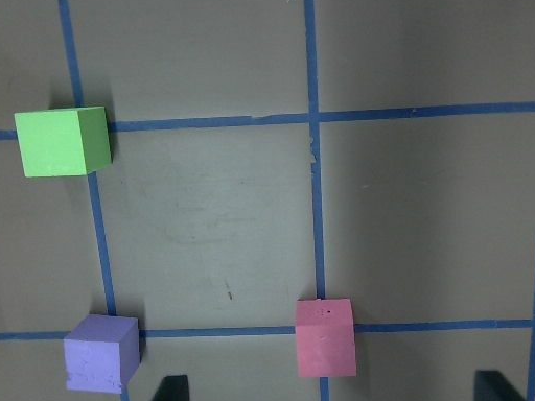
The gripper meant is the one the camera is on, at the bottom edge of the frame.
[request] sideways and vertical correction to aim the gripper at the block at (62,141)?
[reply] Left by 23.4 cm and up by 9.2 cm.
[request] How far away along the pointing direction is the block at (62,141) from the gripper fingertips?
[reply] 31.7 cm.
